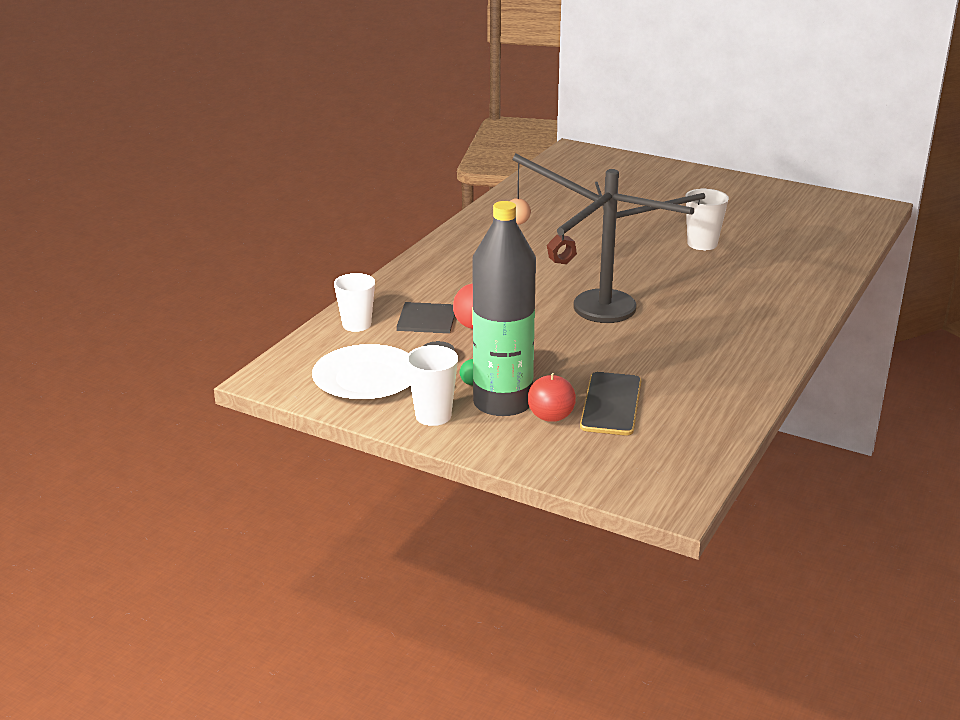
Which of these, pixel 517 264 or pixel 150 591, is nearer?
pixel 517 264

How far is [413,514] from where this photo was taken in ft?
8.58

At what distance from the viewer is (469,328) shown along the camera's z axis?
205.8 cm

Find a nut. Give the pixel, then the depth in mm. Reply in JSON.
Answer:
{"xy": [567, 253], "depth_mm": 1928}

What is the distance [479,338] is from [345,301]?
322mm

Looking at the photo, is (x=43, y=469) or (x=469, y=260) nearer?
(x=469, y=260)

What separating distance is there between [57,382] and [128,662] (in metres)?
1.04

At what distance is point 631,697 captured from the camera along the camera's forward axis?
7.121ft

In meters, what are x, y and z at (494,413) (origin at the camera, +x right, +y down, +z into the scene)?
(0.021, 0.077, 1.831)

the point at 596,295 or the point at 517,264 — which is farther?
the point at 596,295

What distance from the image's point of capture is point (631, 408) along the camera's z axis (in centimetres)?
183.3

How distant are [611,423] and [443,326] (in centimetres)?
37.9

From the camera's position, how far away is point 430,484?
270.6 centimetres

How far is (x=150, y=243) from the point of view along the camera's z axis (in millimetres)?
3755

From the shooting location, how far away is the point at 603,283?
208.1cm

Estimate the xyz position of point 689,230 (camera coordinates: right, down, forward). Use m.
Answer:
(0.353, -0.218, 2.133)

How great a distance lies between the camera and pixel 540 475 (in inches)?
67.09

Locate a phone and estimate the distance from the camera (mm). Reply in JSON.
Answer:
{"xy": [611, 403], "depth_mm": 1845}

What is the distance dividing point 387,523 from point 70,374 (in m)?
1.01
